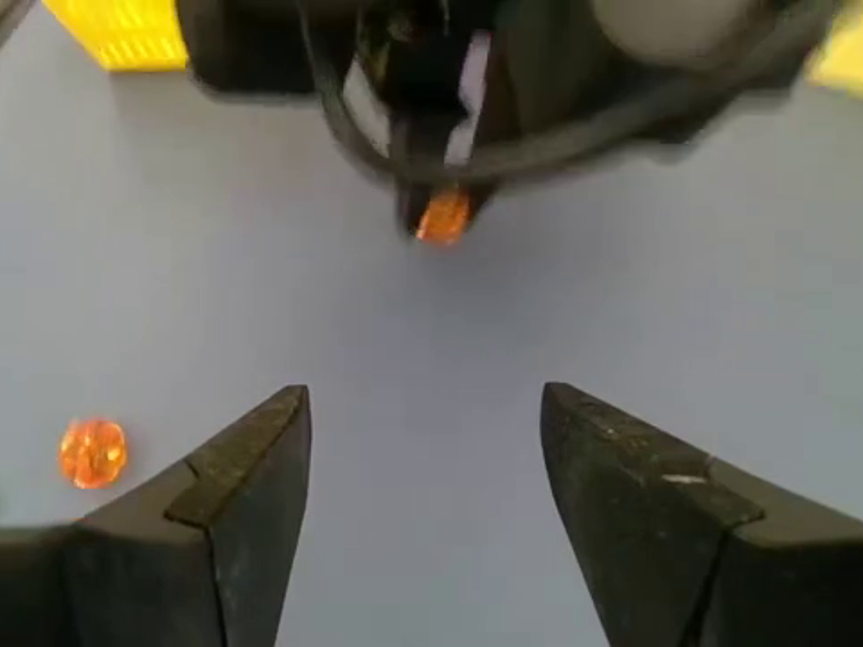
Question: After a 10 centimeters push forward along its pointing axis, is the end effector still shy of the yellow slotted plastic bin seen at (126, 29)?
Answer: Yep

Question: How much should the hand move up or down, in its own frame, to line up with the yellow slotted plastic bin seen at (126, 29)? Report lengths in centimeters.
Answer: Up 9.0 centimeters

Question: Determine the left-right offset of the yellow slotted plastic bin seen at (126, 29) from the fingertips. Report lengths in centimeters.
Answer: Left 12.8 centimeters

